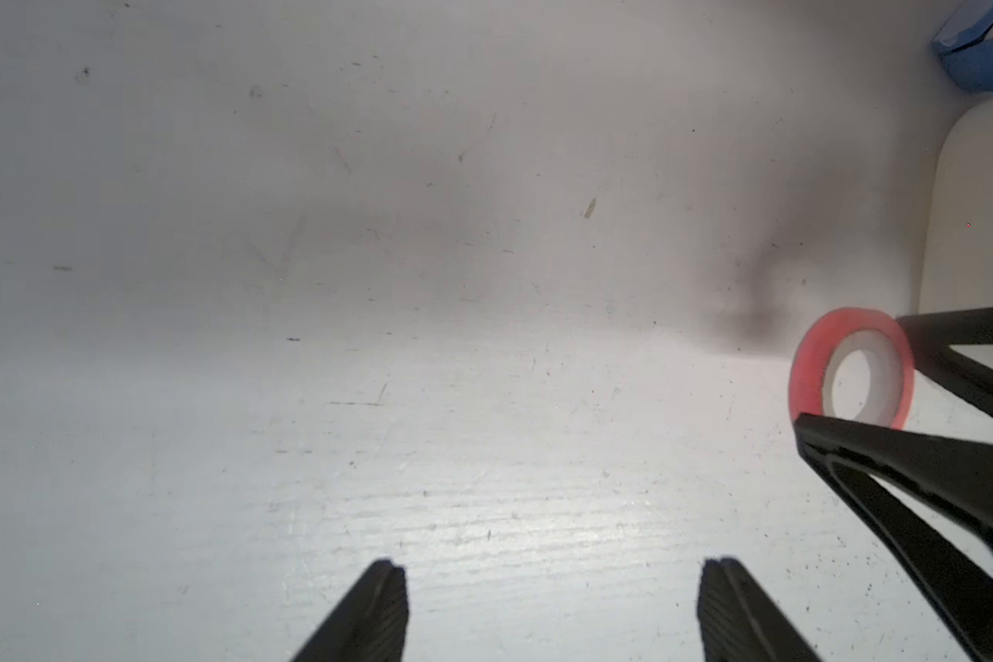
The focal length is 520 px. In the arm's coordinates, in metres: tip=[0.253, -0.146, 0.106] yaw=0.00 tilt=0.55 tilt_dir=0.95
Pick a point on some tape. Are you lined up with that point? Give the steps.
Tape: pixel (849, 330)
Where the gripper would land: (470, 431)
Gap right in the picture ~ 0.118 m
Gap up in the picture ~ 0.034 m
Picture right, in the arm's axes = (cos(yaw), sin(yaw)) = (cos(0.00), sin(0.00)) = (1.000, 0.000)
Picture up, in the arm's axes = (-sin(yaw), cos(yaw)) = (0.000, 1.000)
Move = gap right * picture right + gap up * picture up = 0.118 * (1.000, 0.000) + 0.034 * (0.000, 1.000) = (0.118, 0.034) m
Target = tip + move = (0.253, -0.146) + (0.118, 0.034) = (0.371, -0.112) m
Length of the move = sqrt(0.118**2 + 0.034**2) = 0.123 m
Lined up (within 0.02 m)? 0.123 >= 0.02, so no
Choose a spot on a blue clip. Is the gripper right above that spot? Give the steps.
Blue clip: pixel (987, 65)
Where the gripper would land: (470, 431)
Gap right in the picture ~ 0.233 m
Gap up in the picture ~ 0.140 m
Picture right, in the arm's axes = (cos(yaw), sin(yaw)) = (cos(0.00), sin(0.00)) = (1.000, 0.000)
Picture up, in the arm's axes = (-sin(yaw), cos(yaw)) = (0.000, 1.000)
Move = gap right * picture right + gap up * picture up = 0.233 * (1.000, 0.000) + 0.140 * (0.000, 1.000) = (0.233, 0.140) m
Target = tip + move = (0.253, -0.146) + (0.233, 0.140) = (0.486, -0.006) m
Length of the move = sqrt(0.233**2 + 0.140**2) = 0.272 m
Lined up (within 0.02 m)? 0.272 >= 0.02, so no
